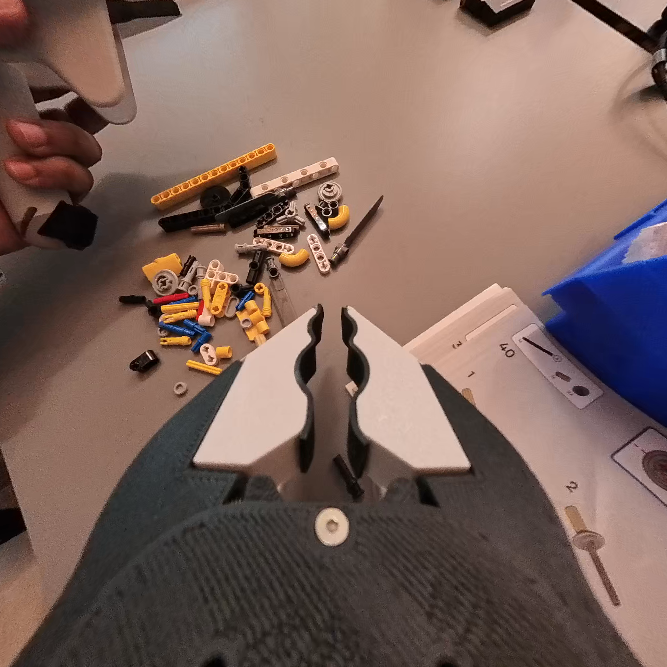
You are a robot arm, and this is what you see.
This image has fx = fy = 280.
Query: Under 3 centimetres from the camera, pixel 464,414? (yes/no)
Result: No.
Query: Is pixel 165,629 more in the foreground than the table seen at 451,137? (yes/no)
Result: Yes.
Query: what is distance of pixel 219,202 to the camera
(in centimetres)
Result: 21.5 centimetres.
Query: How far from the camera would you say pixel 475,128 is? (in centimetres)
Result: 22.8 centimetres.
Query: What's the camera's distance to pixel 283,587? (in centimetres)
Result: 4.3 centimetres.
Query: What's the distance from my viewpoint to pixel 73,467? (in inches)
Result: 6.7 inches.
